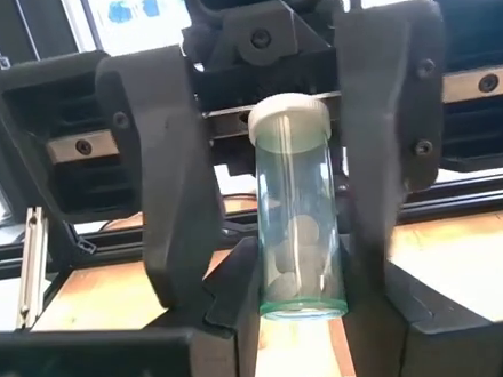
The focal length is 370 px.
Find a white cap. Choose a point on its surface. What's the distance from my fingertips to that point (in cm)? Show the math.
Where the fingertips would meet: at (300, 252), depth ≈ 10.9 cm
White cap: at (288, 121), depth ≈ 10.4 cm
Forward = object depth − fingertip depth = 10.4 − 10.9 = -0.5 cm
Right of the fingertips ≈ -0.4 cm
Down from the fingertips ≈ -3.7 cm
Distance = √(forward² + right² + down²) = √((-0.5)² + (-0.4)² + (-3.7)²) = 3.8 cm
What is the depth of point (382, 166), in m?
0.08
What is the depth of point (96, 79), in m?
0.12
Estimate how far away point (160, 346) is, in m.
0.04
